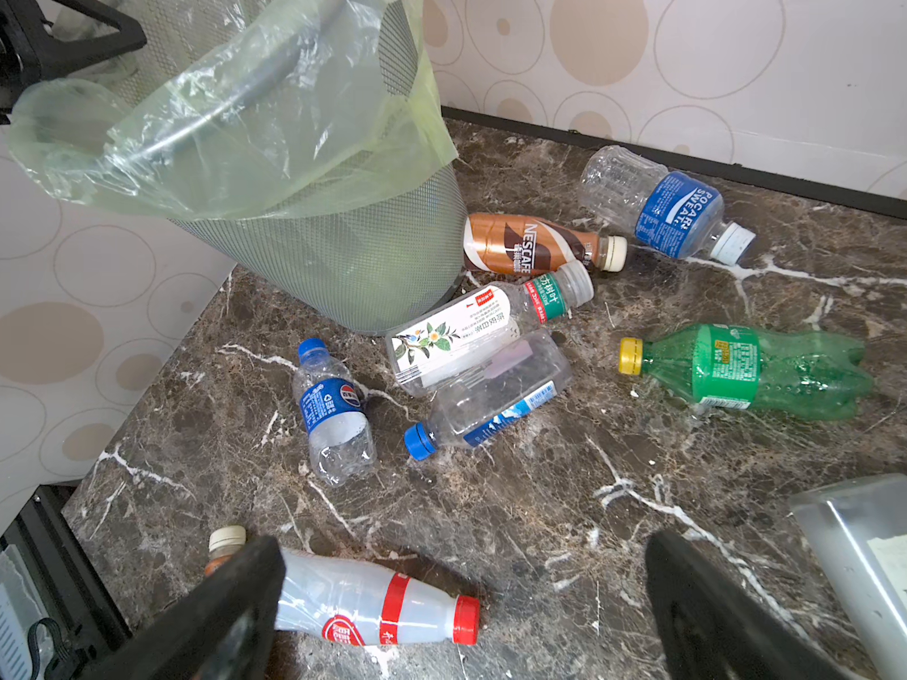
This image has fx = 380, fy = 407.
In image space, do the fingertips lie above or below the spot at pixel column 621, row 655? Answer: above
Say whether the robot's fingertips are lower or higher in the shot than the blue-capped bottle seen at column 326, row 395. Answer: lower
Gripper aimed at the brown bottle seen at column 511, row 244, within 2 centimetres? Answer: no
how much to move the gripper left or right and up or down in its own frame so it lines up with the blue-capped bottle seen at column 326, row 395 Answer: left: 133 millimetres / down: 131 millimetres
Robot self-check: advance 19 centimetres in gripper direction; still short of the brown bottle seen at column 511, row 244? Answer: yes
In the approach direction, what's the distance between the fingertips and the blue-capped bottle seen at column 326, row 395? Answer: around 252 millimetres
